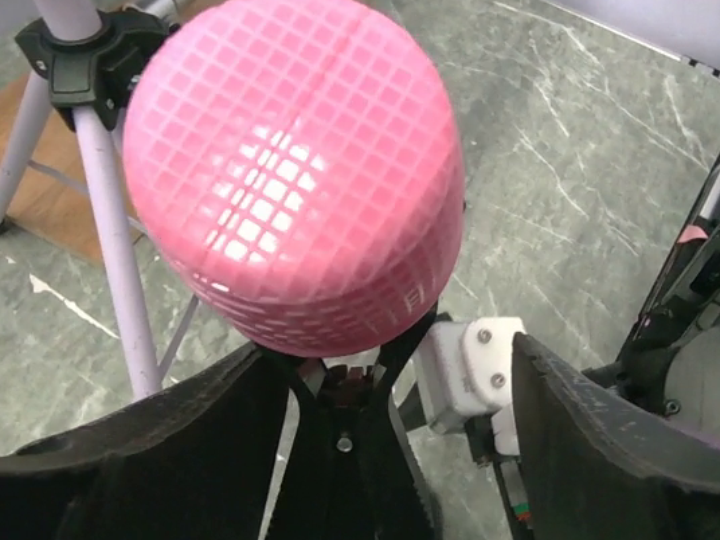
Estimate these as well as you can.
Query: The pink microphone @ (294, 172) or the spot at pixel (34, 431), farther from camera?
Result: the spot at pixel (34, 431)
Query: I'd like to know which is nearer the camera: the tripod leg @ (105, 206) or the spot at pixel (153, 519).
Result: the spot at pixel (153, 519)
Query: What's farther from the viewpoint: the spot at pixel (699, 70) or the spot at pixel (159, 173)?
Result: the spot at pixel (699, 70)
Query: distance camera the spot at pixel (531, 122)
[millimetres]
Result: 578 millimetres
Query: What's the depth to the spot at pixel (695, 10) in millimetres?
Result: 632 millimetres
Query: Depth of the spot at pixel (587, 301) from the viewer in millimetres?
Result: 468 millimetres
